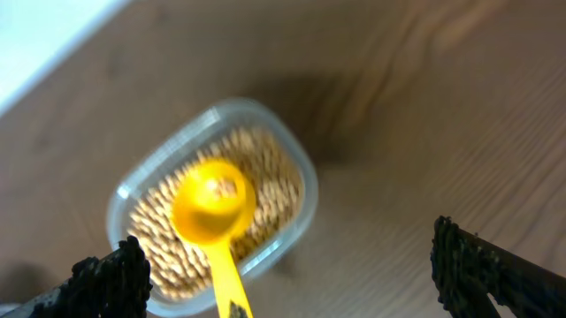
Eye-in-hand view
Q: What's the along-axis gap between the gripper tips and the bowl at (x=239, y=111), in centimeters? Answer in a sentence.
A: Ignoring sideways offset, the bowl at (x=239, y=111) is ahead of the fingertips along the tool axis by 14.6 cm.
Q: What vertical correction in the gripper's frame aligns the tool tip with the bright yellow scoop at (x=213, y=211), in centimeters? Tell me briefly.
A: The gripper should go 6.0 cm down.
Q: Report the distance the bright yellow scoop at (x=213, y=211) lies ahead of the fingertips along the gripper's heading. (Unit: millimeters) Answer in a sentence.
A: The remaining forward travel before the fingers are even with the bright yellow scoop at (x=213, y=211) is 114 mm.
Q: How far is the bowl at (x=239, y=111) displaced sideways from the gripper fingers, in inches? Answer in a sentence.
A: For the fingers to line up with the bowl at (x=239, y=111), the hand should shift 1.3 in to the left.
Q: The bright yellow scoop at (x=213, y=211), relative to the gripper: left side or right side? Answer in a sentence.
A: Relative to the end effector, the bright yellow scoop at (x=213, y=211) falls on the left.
